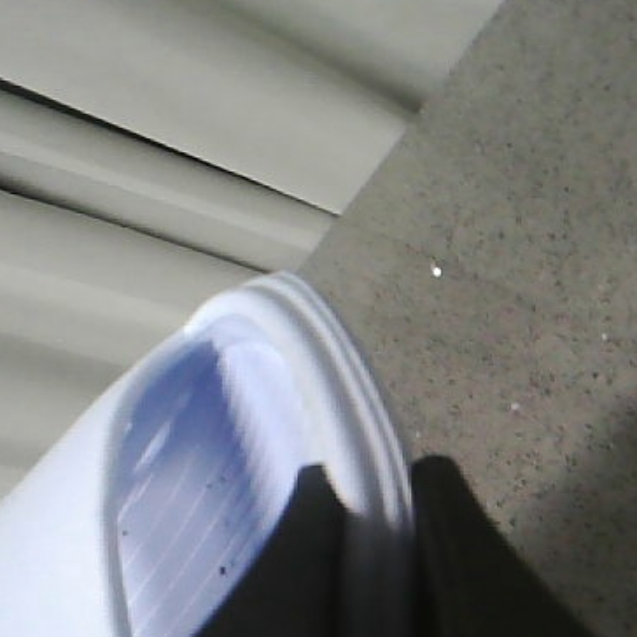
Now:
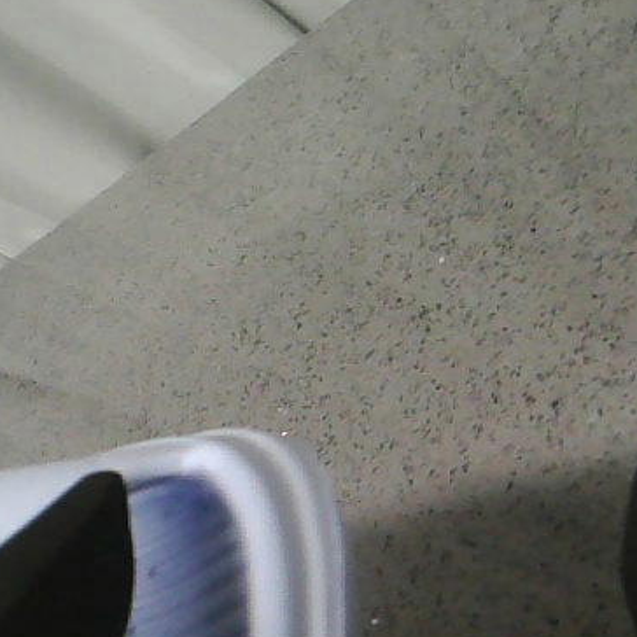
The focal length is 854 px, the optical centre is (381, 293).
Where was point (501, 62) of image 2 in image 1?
[424, 274]
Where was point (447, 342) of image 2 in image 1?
hidden
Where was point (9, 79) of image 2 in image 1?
[73, 384]
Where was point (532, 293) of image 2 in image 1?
[482, 445]
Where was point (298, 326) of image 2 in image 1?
hidden
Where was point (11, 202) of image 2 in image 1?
hidden
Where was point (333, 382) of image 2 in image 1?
hidden
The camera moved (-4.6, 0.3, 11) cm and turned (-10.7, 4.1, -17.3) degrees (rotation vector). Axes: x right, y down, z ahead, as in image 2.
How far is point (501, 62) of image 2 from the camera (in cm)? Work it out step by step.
Same point in image 1: (424, 274)
Lens distortion: small
Corrected for the turn = (424, 274) rotated by (10.7, -4.1, 17.3) degrees = (392, 119)
Shift in x = 392 - 501 = -109 px
Pixels from centre = 392 - 381 = 11 px
Depth = (focal length × move right - pixels from centre × move ahead) / shift = (854 × (-4.6) - 11 × 11) / (-109) = (-3928.4 - 121) / (-109) = -4049.4 / (-109) = 37.2 cm
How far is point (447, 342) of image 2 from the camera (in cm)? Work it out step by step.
Same point in image 1: hidden, so can't triangulate
Estimated depth ≈ 32.1 cm
